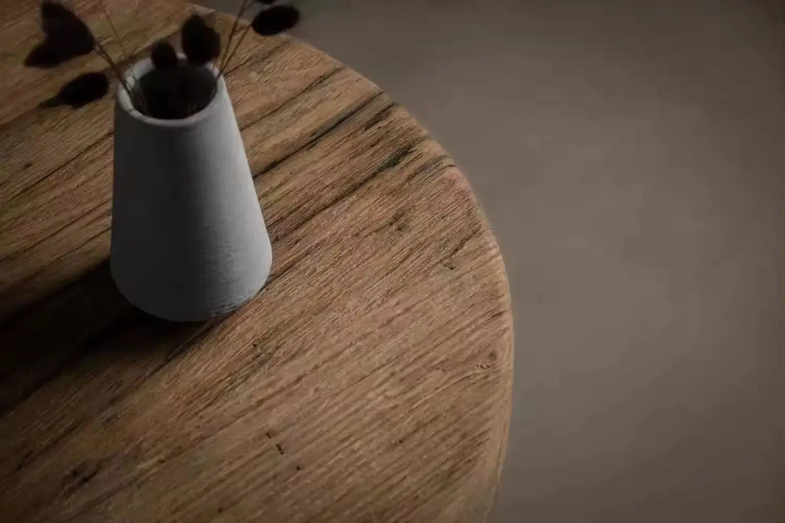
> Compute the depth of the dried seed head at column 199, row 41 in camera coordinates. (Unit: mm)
882 millimetres
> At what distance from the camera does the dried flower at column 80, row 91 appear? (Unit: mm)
955 millimetres
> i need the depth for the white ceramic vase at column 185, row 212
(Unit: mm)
952 millimetres
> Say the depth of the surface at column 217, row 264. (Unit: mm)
1000 millimetres
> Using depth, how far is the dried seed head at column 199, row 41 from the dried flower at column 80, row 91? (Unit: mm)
127 millimetres
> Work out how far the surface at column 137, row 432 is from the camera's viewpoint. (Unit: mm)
1010 millimetres
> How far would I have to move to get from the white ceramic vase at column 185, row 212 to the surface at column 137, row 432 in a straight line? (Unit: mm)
187 millimetres
